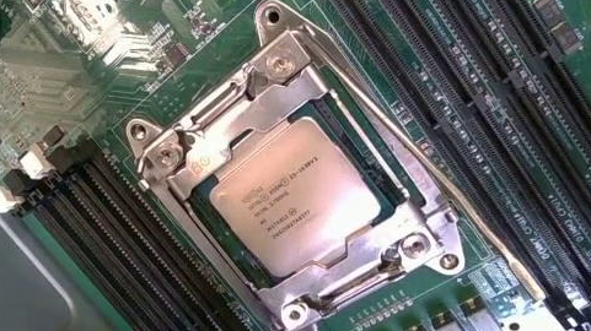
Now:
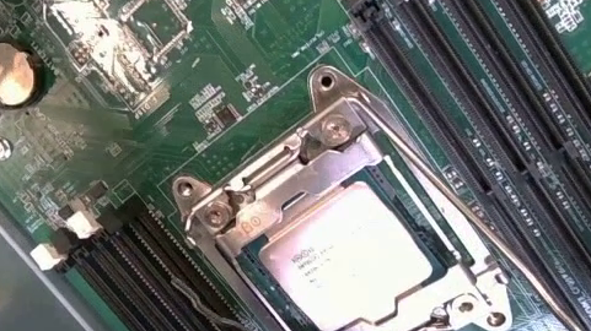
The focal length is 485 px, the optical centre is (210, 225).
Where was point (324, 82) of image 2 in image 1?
[271, 18]
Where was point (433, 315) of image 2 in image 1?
[384, 258]
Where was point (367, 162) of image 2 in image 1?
[313, 96]
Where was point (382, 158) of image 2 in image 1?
[327, 92]
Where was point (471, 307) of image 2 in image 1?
[422, 247]
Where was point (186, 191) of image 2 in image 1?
[139, 134]
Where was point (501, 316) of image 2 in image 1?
[454, 258]
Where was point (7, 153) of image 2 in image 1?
out of view
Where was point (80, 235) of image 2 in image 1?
[32, 176]
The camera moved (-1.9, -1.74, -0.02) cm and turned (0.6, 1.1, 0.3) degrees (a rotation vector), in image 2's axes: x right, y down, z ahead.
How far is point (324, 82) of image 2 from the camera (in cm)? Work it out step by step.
Same point in image 1: (271, 18)
Lens distortion: small
With the camera's turn undone = (271, 18) rotated by (-0.6, -1.1, -0.3) degrees = (260, 24)
Parallax in x = 260 − 324 = -64 px
Pixels from centre = 260 − 210 = 50 px
Depth = (focal length × move right − pixels from centre × move ahead) / parallax = (485 × (-1.9) − 50 × (-0.02)) / (-64) = (-921.5 − (-1)) / (-64) = -920.5 / (-64) = 14.4 cm
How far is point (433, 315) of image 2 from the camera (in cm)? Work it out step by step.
Same point in image 1: (384, 258)
Lens distortion: small
With the camera's turn undone = (384, 258) rotated by (-0.6, -1.1, -0.3) degrees = (374, 262)
Parallax in x = 374 − 433 = -59 px
Pixels from centre = 374 − 210 = 164 px
Depth = (focal length × move right − pixels from centre × move ahead) / parallax = (485 × (-1.9) − 164 × (-0.02)) / (-59) = (-921.5 − (-3.28)) / (-59) = -918.22 / (-59) = 15.6 cm
